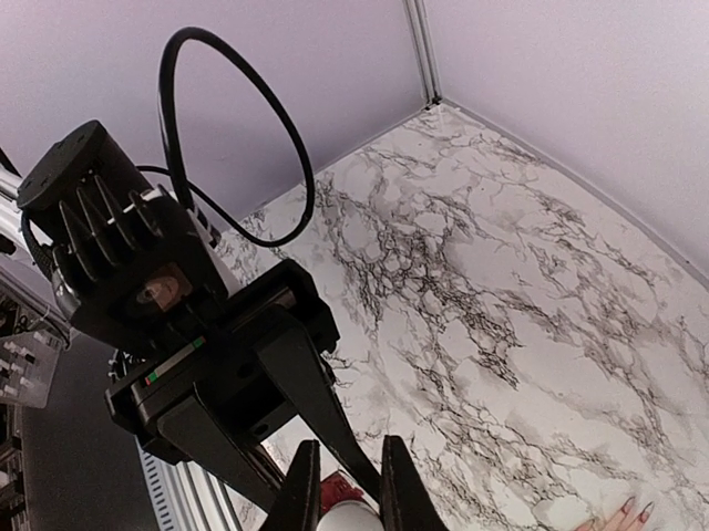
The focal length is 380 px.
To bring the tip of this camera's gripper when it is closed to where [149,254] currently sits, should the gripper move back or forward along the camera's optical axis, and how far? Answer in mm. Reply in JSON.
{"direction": "back", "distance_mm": 22}

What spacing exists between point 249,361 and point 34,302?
32.26 inches

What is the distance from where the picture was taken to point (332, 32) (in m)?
0.65

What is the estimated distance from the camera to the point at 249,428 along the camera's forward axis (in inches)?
6.31

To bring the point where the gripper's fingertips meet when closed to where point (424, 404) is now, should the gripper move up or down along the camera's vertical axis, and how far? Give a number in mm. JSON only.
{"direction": "down", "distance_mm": 119}

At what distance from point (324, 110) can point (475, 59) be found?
1.069ft

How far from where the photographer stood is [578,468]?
32.7 cm

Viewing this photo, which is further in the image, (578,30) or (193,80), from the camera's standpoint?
(193,80)

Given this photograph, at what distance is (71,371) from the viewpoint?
2.119 ft

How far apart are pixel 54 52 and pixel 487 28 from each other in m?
0.73

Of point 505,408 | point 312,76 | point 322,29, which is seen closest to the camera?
point 505,408

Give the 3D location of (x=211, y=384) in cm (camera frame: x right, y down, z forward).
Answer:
(-5.0, 4.6, 13.2)

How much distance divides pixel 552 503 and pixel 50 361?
94.4 centimetres

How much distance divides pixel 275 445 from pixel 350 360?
0.498 feet

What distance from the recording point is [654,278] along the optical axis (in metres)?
0.42

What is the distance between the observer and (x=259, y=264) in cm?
65.5

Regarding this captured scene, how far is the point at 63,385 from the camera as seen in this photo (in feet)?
2.06

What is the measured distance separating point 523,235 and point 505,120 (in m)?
0.29

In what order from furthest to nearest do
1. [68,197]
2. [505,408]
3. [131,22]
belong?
1. [131,22]
2. [505,408]
3. [68,197]

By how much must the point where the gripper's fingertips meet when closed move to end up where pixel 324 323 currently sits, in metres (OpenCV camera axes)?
(-0.010, -0.024, 0.077)

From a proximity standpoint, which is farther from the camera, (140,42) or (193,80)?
(193,80)

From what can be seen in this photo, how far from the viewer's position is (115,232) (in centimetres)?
7.1

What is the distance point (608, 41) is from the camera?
36.9cm

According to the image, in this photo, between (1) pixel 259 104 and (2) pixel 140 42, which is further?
(1) pixel 259 104

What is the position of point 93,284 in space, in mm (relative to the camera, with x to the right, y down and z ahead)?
(-52, 5, 67)

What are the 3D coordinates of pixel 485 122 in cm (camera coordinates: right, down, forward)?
(28.7, -28.7, 70.9)

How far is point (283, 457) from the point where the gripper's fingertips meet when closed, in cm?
40.2
